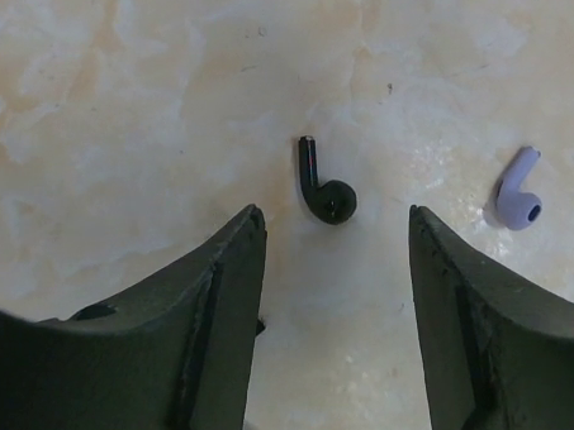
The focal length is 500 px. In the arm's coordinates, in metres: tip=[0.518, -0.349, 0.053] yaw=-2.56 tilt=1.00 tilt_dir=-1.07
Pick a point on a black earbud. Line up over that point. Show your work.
Black earbud: pixel (332, 200)
Where the gripper would land: (330, 220)
Gap right in the image ≈ 0.000 m
Gap up in the image ≈ 0.007 m
Image right, in the arm's axes = (cos(yaw), sin(yaw)) = (cos(-2.56), sin(-2.56)) = (-0.836, -0.549)
Image up, in the arm's axes = (-sin(yaw), cos(yaw)) = (0.549, -0.836)
Move = gap right · image right + gap up · image up = 0.000 · (-0.836, -0.549) + 0.007 · (0.549, -0.836) = (0.004, -0.006) m
Target = tip + move = (0.518, -0.349) + (0.004, -0.006) = (0.522, -0.355) m
Length of the move = √(0.004² + (-0.006)²) = 0.007 m
Lined up already (within 0.02 m)? 0.007 < 0.02, so yes
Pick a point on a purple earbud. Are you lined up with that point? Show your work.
Purple earbud: pixel (518, 209)
Where the gripper would land: (330, 220)
Gap right in the image ≈ 0.067 m
Gap up in the image ≈ 0.004 m
Image right, in the arm's axes = (cos(yaw), sin(yaw)) = (cos(-2.56), sin(-2.56)) = (-0.836, -0.549)
Image up, in the arm's axes = (-sin(yaw), cos(yaw)) = (0.549, -0.836)
Move = gap right · image right + gap up · image up = 0.067 · (-0.836, -0.549) + 0.004 · (0.549, -0.836) = (-0.054, -0.040) m
Target = tip + move = (0.518, -0.349) + (-0.054, -0.040) = (0.464, -0.389) m
Length of the move = √((-0.054)² + (-0.040)²) = 0.067 m
Lined up (within 0.02 m)? 0.067 ≥ 0.02, so no
